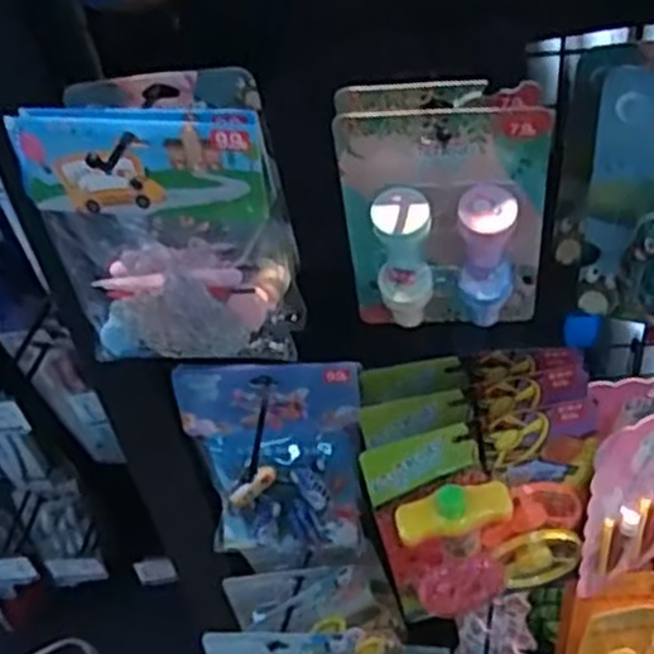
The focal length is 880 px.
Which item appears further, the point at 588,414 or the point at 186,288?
the point at 588,414

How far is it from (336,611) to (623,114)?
1.594 ft

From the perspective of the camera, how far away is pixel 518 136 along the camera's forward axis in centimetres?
38.0

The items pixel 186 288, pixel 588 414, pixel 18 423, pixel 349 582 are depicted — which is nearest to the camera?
pixel 186 288

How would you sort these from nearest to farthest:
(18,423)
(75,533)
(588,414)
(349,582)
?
(588,414) → (349,582) → (18,423) → (75,533)

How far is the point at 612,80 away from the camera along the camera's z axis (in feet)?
1.316

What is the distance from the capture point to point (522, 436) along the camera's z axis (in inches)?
21.63

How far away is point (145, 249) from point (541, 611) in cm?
63.7

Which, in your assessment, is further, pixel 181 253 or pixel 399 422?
pixel 399 422

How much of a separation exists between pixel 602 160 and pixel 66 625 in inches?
47.83

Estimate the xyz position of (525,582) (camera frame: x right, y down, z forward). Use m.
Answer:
(0.151, 0.194, 0.651)

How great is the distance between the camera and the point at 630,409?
60.3 centimetres

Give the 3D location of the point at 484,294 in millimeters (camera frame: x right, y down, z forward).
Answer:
(77, -16, 426)

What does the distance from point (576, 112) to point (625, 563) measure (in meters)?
0.373

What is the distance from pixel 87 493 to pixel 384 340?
871 millimetres

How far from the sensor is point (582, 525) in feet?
1.996

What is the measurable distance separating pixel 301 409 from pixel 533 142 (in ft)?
0.954

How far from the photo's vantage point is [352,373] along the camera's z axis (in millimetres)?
597

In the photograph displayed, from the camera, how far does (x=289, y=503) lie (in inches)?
25.49

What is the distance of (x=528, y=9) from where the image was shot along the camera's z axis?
0.464 meters

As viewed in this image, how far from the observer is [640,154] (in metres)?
0.418

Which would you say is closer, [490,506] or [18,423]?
[490,506]

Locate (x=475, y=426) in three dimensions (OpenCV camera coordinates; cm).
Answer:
(9.2, 6.1, 53.7)
